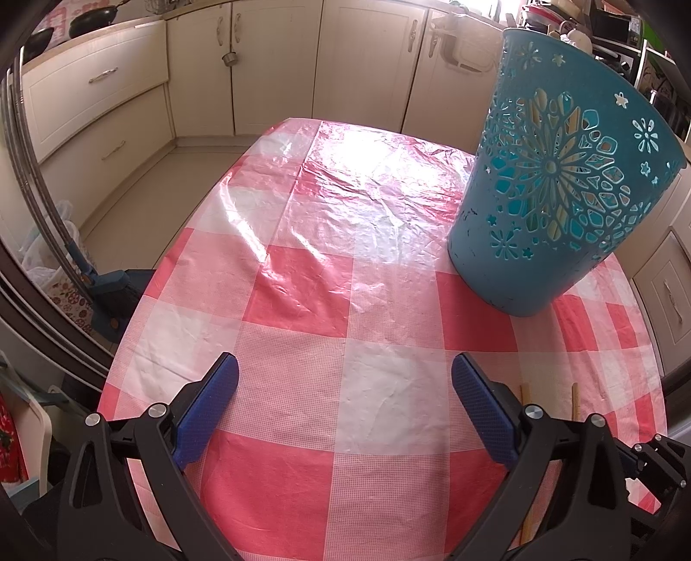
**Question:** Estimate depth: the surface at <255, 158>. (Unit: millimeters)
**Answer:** 227 mm

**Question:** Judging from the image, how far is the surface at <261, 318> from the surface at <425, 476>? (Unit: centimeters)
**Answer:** 11.4 cm

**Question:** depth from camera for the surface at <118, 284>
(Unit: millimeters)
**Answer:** 343 mm

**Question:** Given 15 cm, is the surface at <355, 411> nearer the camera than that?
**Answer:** yes

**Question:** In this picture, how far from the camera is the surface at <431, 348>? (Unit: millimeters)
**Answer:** 136 mm

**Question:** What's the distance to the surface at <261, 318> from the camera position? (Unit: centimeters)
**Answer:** 13.3 cm

